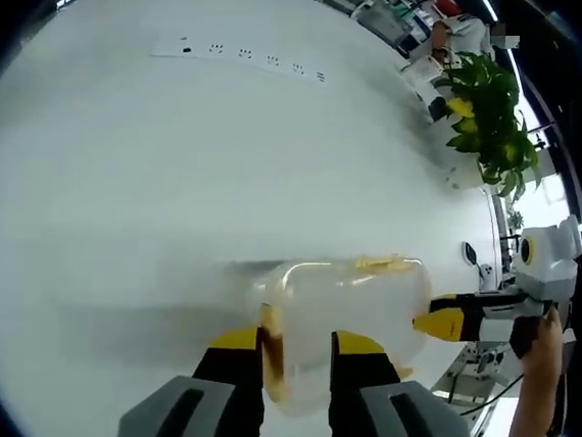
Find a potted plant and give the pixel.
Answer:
[490,110]

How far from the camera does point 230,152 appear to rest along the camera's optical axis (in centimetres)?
19.3

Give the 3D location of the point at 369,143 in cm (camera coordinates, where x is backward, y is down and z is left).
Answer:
(-30.5, -11.8, -12.0)

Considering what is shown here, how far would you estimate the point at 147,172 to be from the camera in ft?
0.50

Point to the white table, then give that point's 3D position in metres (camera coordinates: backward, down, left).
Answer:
[181,181], at (-0.165, -0.033, 0.093)

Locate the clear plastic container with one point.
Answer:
[348,309]

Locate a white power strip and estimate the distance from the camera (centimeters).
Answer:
(251, 57), 23.9 centimeters

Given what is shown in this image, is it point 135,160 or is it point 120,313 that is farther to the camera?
point 135,160

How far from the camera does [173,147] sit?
0.548 ft

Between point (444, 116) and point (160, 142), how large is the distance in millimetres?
609

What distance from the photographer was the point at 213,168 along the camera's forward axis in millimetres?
182

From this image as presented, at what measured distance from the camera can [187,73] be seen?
18.8 centimetres

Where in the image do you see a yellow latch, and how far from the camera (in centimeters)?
(270, 350), 10.2 centimeters

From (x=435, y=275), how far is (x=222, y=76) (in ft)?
1.52

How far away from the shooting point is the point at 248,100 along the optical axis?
0.713 ft

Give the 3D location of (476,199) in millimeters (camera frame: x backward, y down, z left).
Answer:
(-664, -95, -784)

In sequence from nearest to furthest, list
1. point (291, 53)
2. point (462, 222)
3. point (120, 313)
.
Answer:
point (120, 313) < point (291, 53) < point (462, 222)

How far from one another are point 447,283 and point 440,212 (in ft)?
0.51

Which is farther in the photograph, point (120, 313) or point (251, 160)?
point (251, 160)

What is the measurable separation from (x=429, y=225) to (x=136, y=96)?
0.49 meters

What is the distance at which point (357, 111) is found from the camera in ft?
1.04

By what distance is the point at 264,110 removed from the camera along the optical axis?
225mm
